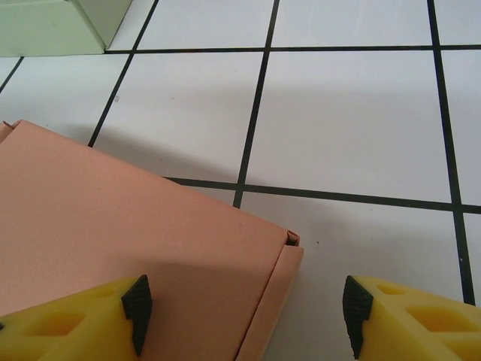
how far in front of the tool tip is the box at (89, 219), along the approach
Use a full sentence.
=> Along the gripper's pointing direction, the box at (89, 219) lies ahead of the fingertips by 1.1 in.
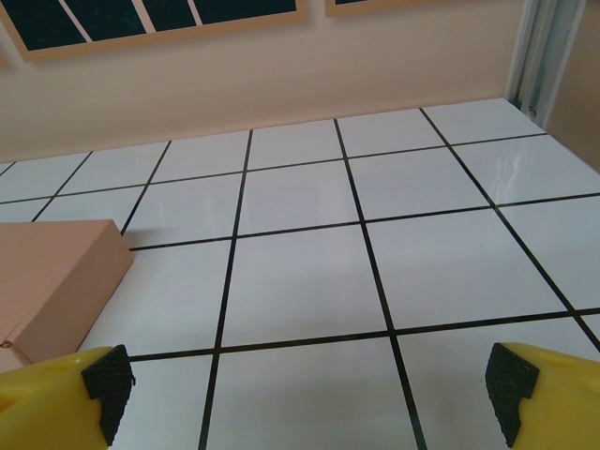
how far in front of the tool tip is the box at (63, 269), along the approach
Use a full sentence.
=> Along the gripper's pointing direction, the box at (63, 269) lies ahead of the fingertips by 4.7 in.
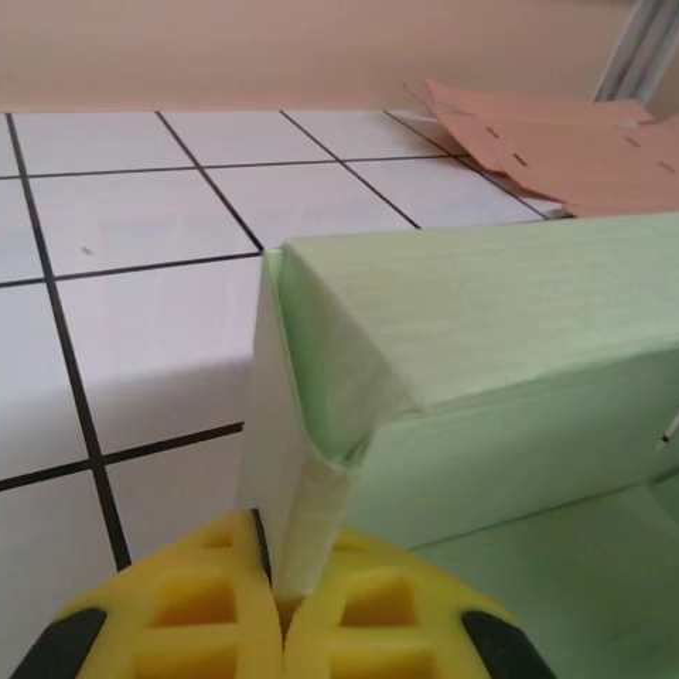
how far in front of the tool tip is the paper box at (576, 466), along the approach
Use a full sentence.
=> Along the gripper's pointing direction, the paper box at (576, 466) lies ahead of the fingertips by 2.4 in.
